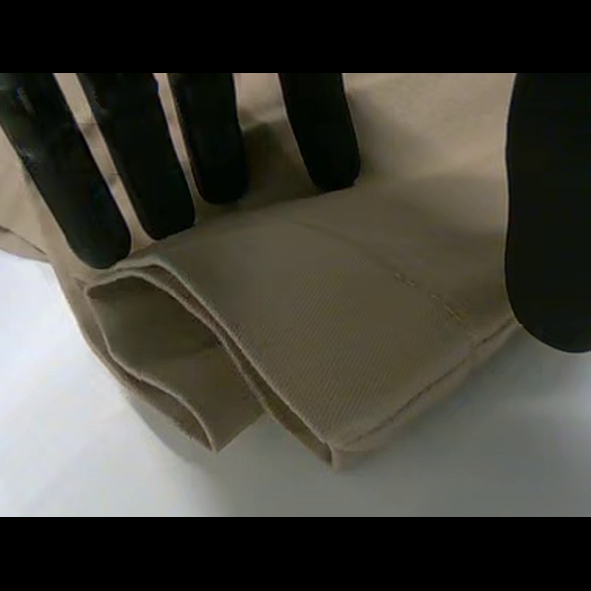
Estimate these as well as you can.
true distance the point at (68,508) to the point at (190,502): 4 cm
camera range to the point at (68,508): 16 cm
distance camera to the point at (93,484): 16 cm
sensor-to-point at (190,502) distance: 14 cm
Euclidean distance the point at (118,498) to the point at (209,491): 3 cm
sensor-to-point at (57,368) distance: 21 cm
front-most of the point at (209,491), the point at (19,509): the point at (209,491)
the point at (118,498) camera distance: 15 cm
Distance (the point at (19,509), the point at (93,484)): 3 cm
